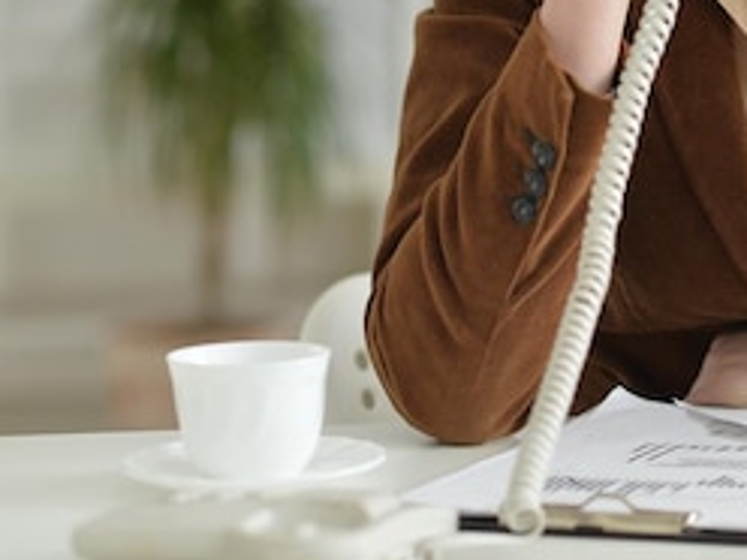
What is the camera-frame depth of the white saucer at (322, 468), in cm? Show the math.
Edge pixels: (121, 466), (385, 461)
True size across the view: about 14.4 cm
Size in the image = sqrt((385 - 121)^2 + (466 - 461)^2) = 264 px
Focal length: about 4430 px
Depth = focal length * true size / size in the image = 4430 * 14.4 / 264 = 241.6 cm
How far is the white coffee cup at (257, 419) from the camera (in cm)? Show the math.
Edge pixels: (174, 409), (325, 409)
True size across the view: about 8.1 cm
Size in the image = 325 - 174 = 151 px
Depth = focal length * true size / size in the image = 4430 * 8.1 / 151 = 237.6 cm
